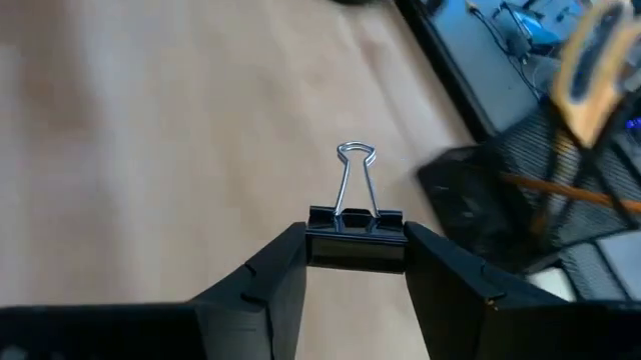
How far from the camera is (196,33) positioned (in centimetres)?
25.2

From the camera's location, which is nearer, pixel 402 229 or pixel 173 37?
pixel 402 229

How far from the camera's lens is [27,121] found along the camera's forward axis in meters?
0.174

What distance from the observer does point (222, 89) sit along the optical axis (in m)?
0.239

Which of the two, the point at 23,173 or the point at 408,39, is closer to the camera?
the point at 23,173

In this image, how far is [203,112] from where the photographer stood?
223mm

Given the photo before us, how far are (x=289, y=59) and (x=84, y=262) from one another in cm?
21.2

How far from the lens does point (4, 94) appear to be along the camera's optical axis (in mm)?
175

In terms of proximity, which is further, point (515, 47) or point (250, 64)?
point (515, 47)

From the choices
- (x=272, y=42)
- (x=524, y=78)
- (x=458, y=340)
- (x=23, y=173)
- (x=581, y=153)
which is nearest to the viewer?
(x=458, y=340)

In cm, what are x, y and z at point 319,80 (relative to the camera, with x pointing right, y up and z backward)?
(-0.5, 9.0, -28.7)

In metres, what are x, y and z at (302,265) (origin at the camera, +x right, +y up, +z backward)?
(-0.007, -0.024, -0.092)

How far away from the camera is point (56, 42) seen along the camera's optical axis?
20.0 centimetres

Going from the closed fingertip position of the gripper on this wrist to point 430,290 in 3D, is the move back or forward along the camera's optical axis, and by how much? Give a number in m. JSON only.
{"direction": "back", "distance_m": 0.028}

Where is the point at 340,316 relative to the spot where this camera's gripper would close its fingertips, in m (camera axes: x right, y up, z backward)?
(-0.002, -0.064, -0.090)

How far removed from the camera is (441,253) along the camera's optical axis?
0.080 meters

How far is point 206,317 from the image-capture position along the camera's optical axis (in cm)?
3.6

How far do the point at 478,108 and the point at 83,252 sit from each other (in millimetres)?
355

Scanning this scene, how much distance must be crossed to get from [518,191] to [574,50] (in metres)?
0.111

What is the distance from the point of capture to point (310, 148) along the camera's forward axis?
248mm

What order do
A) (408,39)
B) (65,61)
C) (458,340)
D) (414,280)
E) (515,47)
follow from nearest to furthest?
(458,340) → (414,280) → (65,61) → (408,39) → (515,47)

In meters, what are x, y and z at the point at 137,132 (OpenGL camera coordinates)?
(-0.115, 0.030, -0.197)

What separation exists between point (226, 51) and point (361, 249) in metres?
0.220

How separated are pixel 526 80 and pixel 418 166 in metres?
2.789

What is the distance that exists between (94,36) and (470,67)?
363 mm

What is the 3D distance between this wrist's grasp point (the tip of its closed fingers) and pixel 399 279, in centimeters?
13.7

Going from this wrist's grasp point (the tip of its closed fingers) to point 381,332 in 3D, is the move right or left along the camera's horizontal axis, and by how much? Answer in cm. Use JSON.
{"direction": "right", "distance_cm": 2.4}
